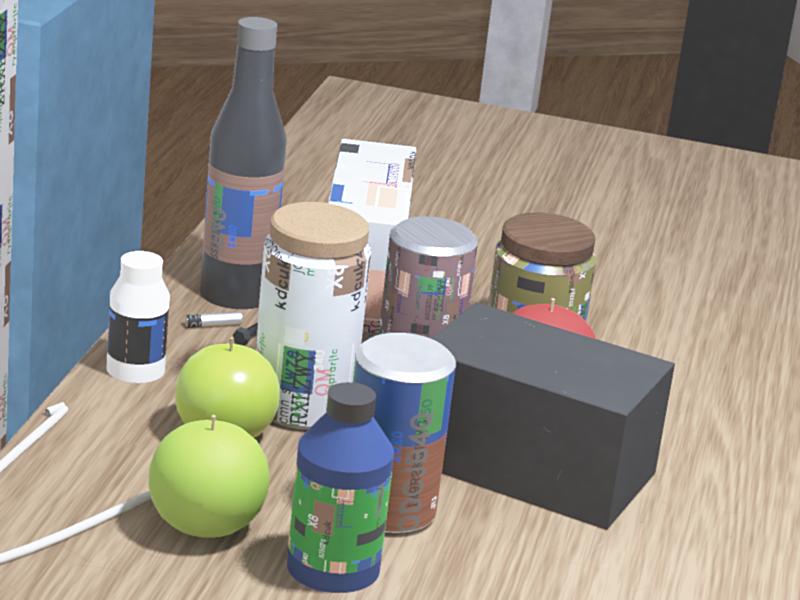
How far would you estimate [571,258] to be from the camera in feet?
5.293

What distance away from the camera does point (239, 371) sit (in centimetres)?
145.6

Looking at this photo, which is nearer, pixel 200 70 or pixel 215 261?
pixel 215 261

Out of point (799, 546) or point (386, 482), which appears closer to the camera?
point (386, 482)

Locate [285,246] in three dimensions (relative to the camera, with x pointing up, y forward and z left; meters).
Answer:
(0.037, 1.464, 0.080)

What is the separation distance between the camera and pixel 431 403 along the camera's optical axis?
4.468ft

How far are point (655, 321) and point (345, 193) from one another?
28.6cm

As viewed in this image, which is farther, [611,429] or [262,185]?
[262,185]

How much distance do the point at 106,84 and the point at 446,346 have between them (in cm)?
148.4

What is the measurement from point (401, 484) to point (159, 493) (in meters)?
0.159

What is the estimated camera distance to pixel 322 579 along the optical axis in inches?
52.31

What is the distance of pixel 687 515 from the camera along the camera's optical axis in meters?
1.466

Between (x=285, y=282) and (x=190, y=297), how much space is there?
0.246 meters

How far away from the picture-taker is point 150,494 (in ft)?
4.486

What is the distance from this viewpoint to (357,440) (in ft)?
4.261

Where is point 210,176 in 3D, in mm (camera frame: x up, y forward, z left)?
(98, 1657, 150)

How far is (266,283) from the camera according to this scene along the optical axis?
148.7 cm
